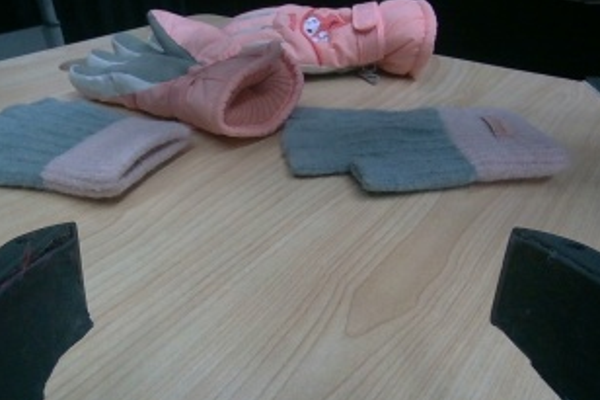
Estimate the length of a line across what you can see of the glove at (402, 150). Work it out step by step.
True size ≈ 16.0 cm
Edges: (283, 150), (563, 150)
Size in pixels = 563 − 283 = 280 px
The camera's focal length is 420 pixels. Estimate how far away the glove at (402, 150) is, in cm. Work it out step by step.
Depth = focal length × true size ÷ size in pixels = 420 × 16.0 ÷ 280 = 24.0 cm
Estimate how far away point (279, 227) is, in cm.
21.2
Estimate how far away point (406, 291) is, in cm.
17.6
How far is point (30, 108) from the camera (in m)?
0.317
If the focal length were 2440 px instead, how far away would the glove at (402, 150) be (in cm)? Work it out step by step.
Depth = focal length × true size ÷ size in pixels = 2440 × 16.0 ÷ 280 = 139.4 cm
